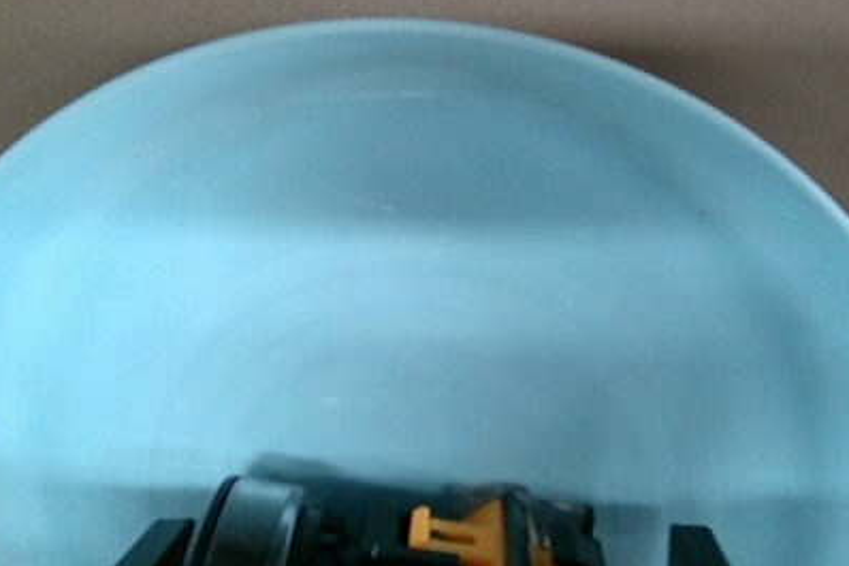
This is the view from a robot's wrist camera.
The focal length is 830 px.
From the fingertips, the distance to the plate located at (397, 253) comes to 64 mm.
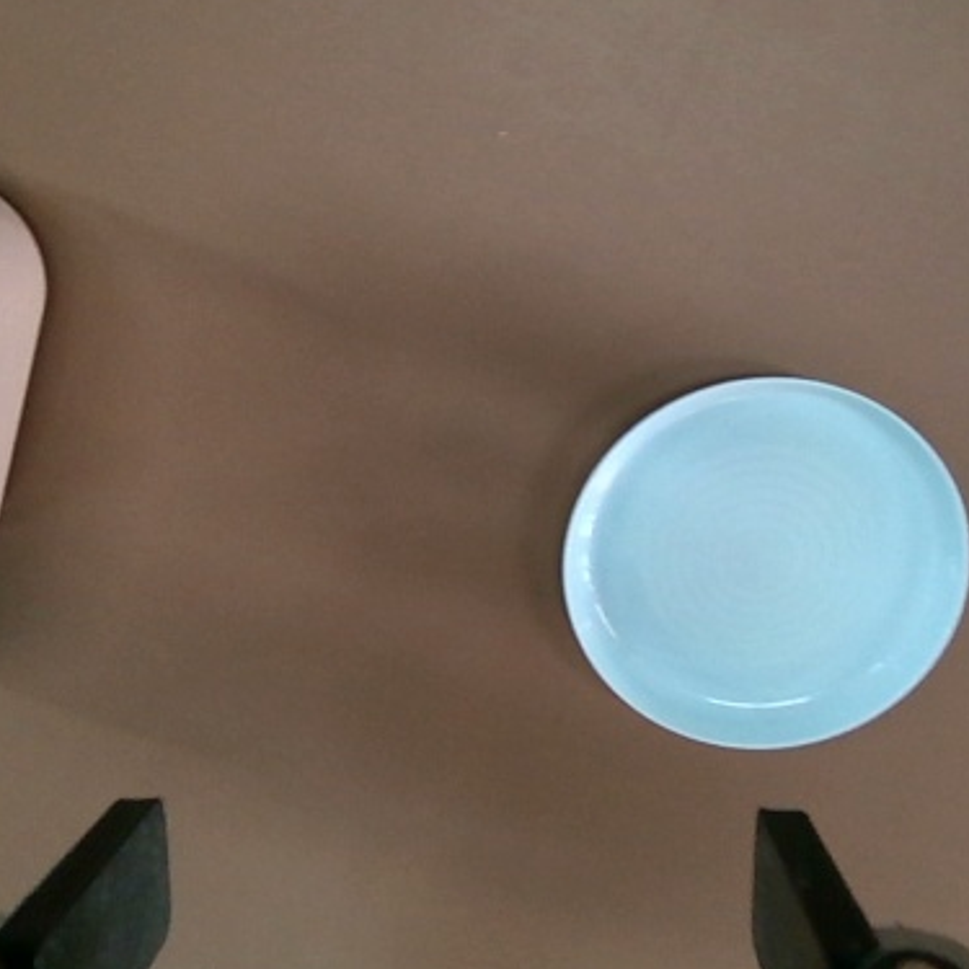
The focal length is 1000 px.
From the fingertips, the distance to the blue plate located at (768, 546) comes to 331 mm.
